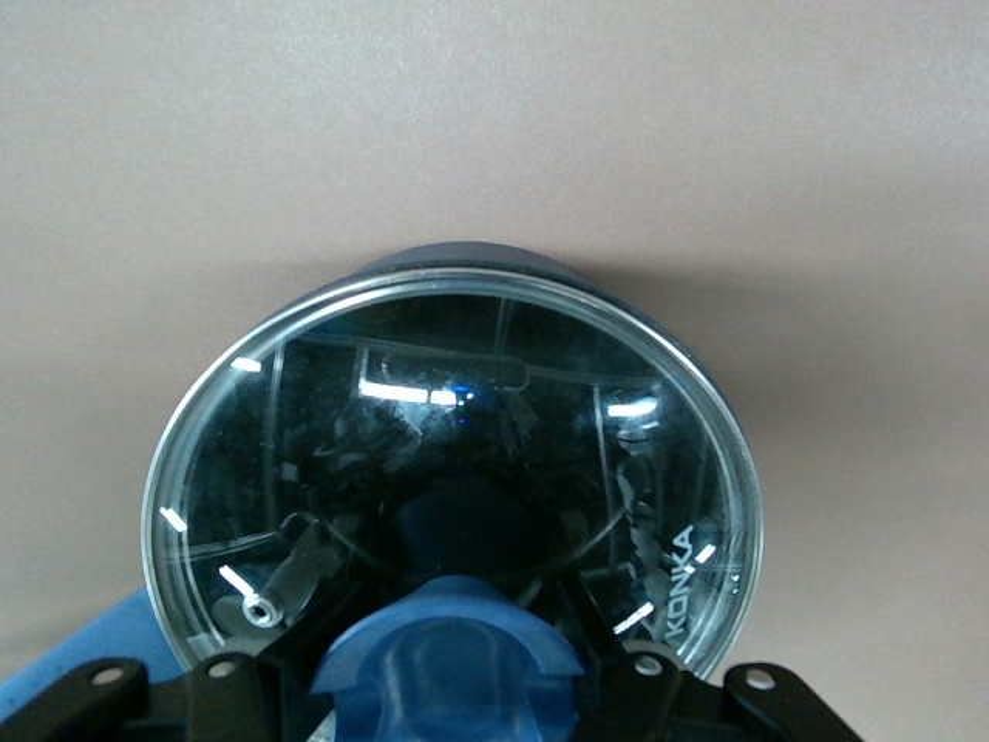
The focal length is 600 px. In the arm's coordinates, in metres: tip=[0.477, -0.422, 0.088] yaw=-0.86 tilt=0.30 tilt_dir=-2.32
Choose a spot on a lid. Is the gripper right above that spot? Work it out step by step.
Lid: at (465, 462)
Going straight down, the gripper lands at: (461, 604)
Offset right in the picture ~ 0.002 m
Offset up in the picture ~ 0.024 m
Picture right, in the arm's axes = (cos(yaw), sin(yaw)) = (cos(-0.86), sin(-0.86)) = (0.652, -0.758)
Picture up, in the arm's axes = (-sin(yaw), cos(yaw)) = (0.758, 0.652)
Move = offset right * picture right + offset up * picture up = 0.002 * (0.652, -0.758) + 0.024 * (0.758, 0.652) = (0.019, 0.014) m
Goal = tip + move = (0.477, -0.422) + (0.019, 0.014) = (0.496, -0.408) m
Distance to move = sqrt(0.019**2 + 0.014**2) = 0.024 m
Lined up (within 0.02 m)? 0.024 >= 0.02, so no
